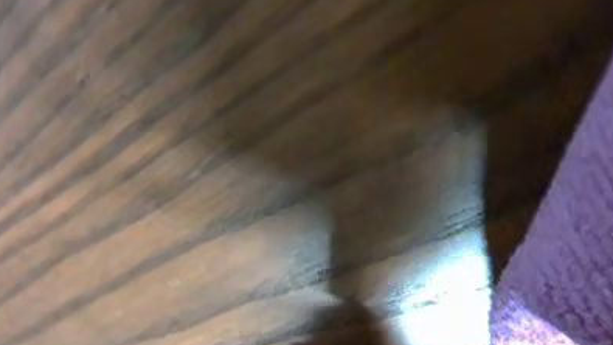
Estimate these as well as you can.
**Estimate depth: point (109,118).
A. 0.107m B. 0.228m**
A

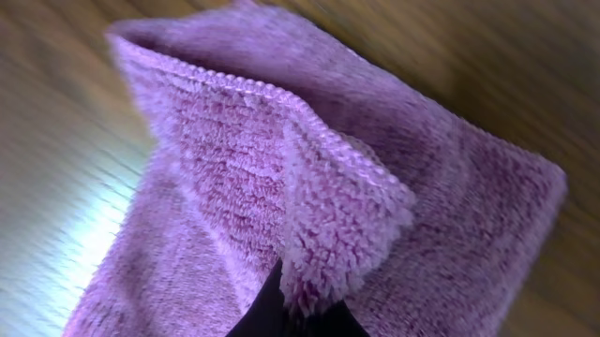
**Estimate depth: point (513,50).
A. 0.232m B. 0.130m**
B

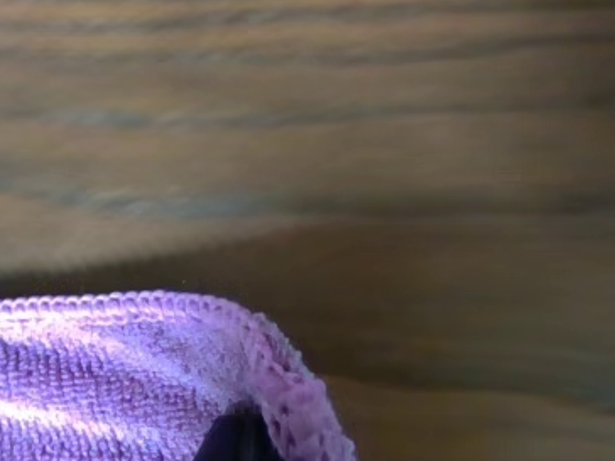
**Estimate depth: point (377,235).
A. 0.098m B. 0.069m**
A

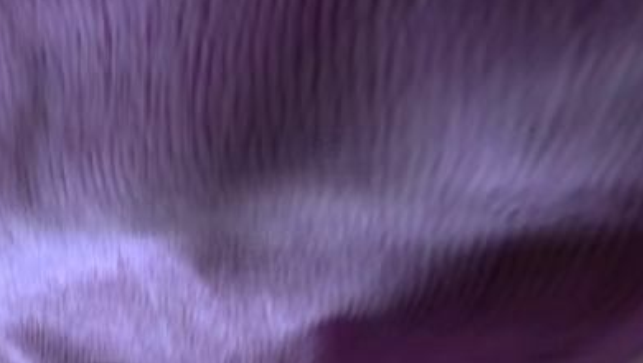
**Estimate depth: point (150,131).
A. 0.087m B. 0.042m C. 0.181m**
A

